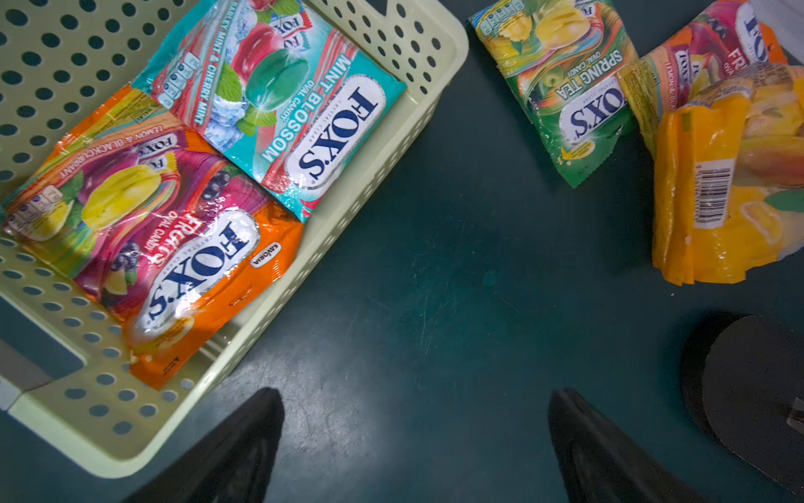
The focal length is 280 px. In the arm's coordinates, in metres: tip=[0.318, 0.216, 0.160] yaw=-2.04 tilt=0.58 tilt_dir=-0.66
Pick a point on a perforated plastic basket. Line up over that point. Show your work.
Perforated plastic basket: pixel (76, 46)
Going straight down, the gripper lands at: (390, 329)
Error right in the picture ~ -0.203 m
Error up in the picture ~ 0.174 m
Picture right, in the arm's axes = (cos(yaw), sin(yaw)) = (cos(-2.04), sin(-2.04)) = (-0.452, -0.892)
Picture up, in the arm's axes = (-sin(yaw), cos(yaw)) = (0.892, -0.452)
Move = error right * picture right + error up * picture up = -0.203 * (-0.452, -0.892) + 0.174 * (0.892, -0.452) = (0.247, 0.102) m
Target = tip + move = (0.318, 0.216) + (0.247, 0.102) = (0.565, 0.318) m
Distance to move = sqrt(0.247**2 + 0.102**2) = 0.267 m
Lined up before moving (within 0.02 m)? 0.267 >= 0.02, so no
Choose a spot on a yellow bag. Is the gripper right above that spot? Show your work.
Yellow bag: pixel (730, 149)
Going straight down, the gripper lands at: (390, 329)
Error right in the picture ~ 0.243 m
Error up in the picture ~ 0.128 m
Picture right, in the arm's axes = (cos(yaw), sin(yaw)) = (cos(-2.04), sin(-2.04)) = (-0.452, -0.892)
Picture up, in the arm's axes = (-sin(yaw), cos(yaw)) = (0.892, -0.452)
Move = error right * picture right + error up * picture up = 0.243 * (-0.452, -0.892) + 0.128 * (0.892, -0.452) = (0.004, -0.275) m
Target = tip + move = (0.318, 0.216) + (0.004, -0.275) = (0.322, -0.059) m
Distance to move = sqrt(0.004**2 + (-0.275)**2) = 0.275 m
Lined up (within 0.02 m)? 0.275 >= 0.02, so no
